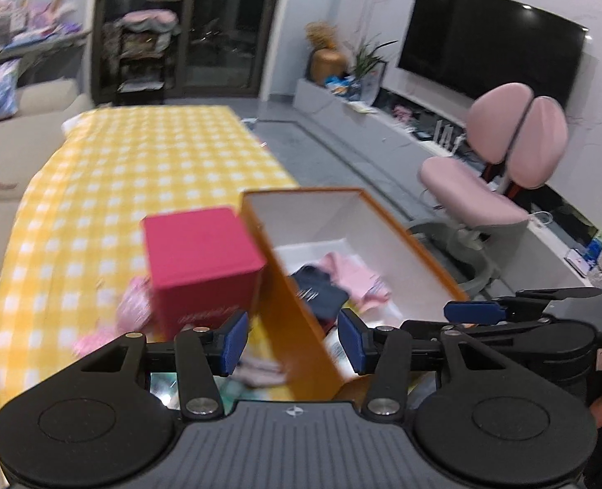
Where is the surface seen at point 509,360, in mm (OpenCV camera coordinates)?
(58, 32, 67)

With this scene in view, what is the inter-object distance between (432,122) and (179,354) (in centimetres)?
200.8

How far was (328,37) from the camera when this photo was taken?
7.312 ft

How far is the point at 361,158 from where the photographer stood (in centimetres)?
199.6

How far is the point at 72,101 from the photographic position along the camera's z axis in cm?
99.5

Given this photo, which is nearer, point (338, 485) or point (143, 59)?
point (338, 485)

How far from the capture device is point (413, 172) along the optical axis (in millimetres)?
1688

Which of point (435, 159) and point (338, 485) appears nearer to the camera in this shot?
point (338, 485)

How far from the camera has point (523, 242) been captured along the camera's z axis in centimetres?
113.1

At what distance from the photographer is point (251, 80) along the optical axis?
2.71m

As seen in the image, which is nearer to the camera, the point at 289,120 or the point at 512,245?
the point at 512,245

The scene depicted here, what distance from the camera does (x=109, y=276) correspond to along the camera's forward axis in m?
0.38

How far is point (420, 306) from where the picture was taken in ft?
1.32

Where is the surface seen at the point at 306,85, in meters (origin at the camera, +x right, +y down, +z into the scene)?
(0.054, -1.403, 2.485)

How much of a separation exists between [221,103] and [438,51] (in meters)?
1.85

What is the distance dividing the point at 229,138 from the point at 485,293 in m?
1.17

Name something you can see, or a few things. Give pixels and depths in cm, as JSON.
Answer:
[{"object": "pink chair", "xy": [501, 125], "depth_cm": 91.6}]

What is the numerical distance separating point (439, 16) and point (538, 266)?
151.1 centimetres
